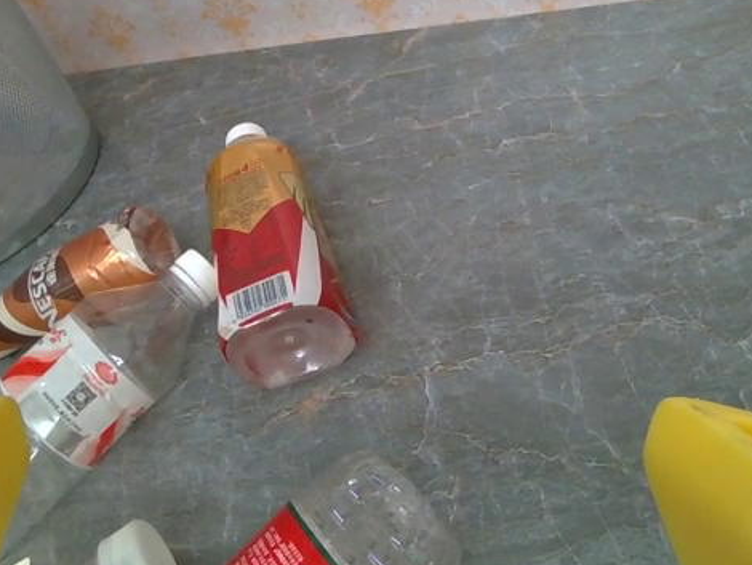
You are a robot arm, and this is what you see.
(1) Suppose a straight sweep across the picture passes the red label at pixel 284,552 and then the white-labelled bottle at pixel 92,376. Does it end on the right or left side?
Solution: left
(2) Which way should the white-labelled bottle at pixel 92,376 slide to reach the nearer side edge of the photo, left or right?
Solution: left
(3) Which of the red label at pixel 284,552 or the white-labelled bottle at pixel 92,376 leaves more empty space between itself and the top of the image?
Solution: the red label
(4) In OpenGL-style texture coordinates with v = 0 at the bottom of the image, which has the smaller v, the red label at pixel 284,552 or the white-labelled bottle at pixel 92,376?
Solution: the red label
